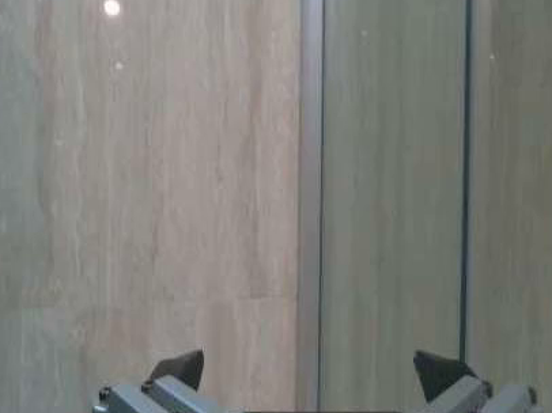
- the spot at [185, 42] depth (from camera) (meters): 0.73
- the spot at [131, 137] depth (from camera) (meters): 0.71
- the spot at [16, 69] depth (from camera) (meters): 0.66
- the spot at [256, 262] depth (from camera) (meters): 0.77
- the spot at [40, 12] depth (from camera) (meters): 0.67
- the spot at [506, 246] depth (from camera) (meters): 0.41
